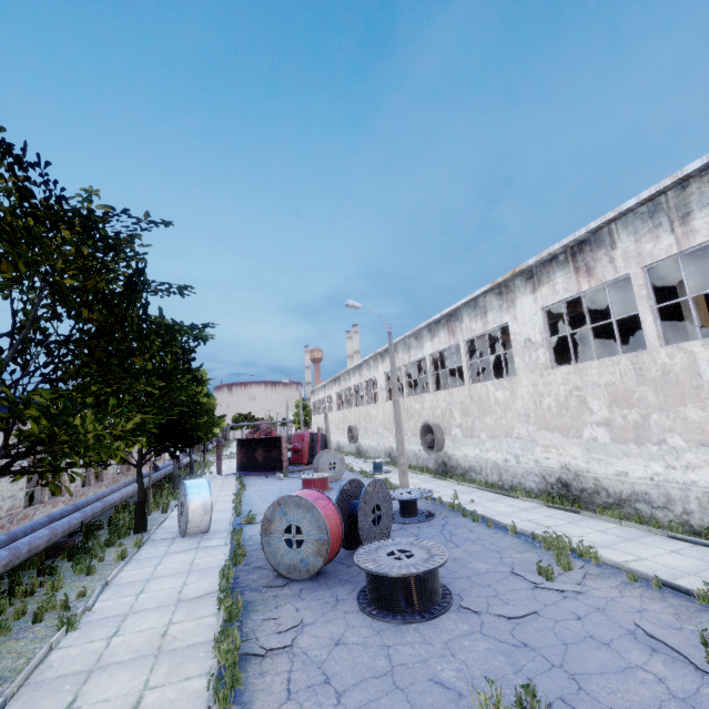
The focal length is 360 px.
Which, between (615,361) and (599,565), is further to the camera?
(615,361)

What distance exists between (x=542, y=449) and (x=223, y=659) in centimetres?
1379

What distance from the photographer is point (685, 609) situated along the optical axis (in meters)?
6.61

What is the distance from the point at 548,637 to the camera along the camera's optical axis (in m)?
6.10

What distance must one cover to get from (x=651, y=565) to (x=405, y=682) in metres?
7.08

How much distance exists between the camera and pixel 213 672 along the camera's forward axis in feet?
17.9

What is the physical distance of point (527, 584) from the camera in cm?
801

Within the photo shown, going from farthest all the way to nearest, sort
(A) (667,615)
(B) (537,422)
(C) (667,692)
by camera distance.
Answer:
(B) (537,422) → (A) (667,615) → (C) (667,692)

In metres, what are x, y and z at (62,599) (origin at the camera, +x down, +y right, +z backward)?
(5.85, -6.95, -8.45)

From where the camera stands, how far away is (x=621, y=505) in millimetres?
12024

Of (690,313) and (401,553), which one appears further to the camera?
(690,313)

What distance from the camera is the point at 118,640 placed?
6.96 m

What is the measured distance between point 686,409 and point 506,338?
1104 cm

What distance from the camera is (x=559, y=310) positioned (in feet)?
57.9

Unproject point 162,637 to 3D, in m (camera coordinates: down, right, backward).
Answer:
(5.55, -3.76, -6.96)

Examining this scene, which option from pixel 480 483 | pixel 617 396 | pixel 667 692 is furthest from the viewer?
pixel 480 483

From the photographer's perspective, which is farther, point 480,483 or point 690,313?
point 480,483

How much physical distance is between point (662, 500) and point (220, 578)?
12988 mm

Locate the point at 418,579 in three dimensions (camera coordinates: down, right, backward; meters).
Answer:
(4.56, 1.30, -7.18)

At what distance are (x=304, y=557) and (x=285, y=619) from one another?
187cm

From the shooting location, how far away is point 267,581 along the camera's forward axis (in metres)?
9.12

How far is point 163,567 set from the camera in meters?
10.6

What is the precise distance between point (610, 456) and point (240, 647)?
12.6 metres
